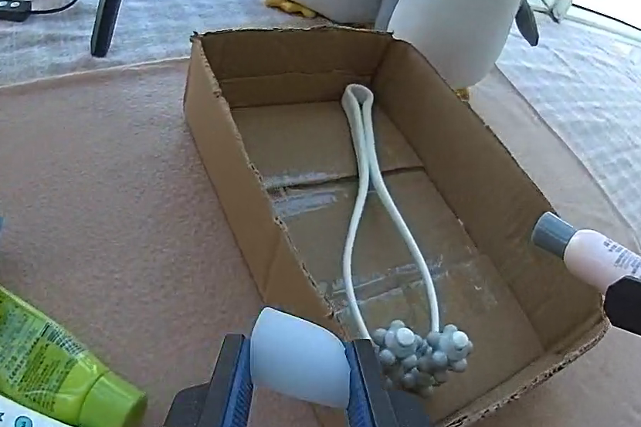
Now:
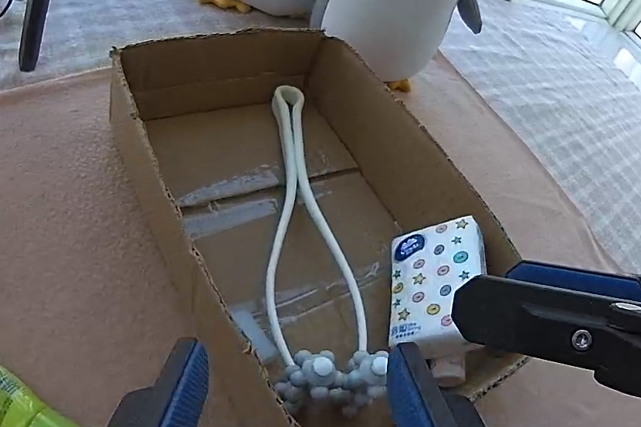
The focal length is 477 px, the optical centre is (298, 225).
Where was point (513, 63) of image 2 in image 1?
[564, 81]
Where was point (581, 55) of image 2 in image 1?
[628, 78]
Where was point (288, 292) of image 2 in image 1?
[360, 276]
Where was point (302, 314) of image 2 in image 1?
[372, 298]
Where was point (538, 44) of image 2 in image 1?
[587, 65]
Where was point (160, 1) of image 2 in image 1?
[229, 2]
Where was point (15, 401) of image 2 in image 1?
[78, 363]
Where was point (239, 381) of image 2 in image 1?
hidden
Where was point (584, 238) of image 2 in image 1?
[633, 249]
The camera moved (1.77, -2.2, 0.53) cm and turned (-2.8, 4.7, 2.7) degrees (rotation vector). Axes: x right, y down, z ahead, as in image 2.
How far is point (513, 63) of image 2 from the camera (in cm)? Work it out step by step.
In image 1: (564, 81)
Lens distortion: too large to triangulate
Depth by eye ≈ 59.0 cm
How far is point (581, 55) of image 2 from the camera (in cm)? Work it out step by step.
In image 1: (628, 78)
Lens distortion: too large to triangulate
Depth by eye ≈ 76.7 cm
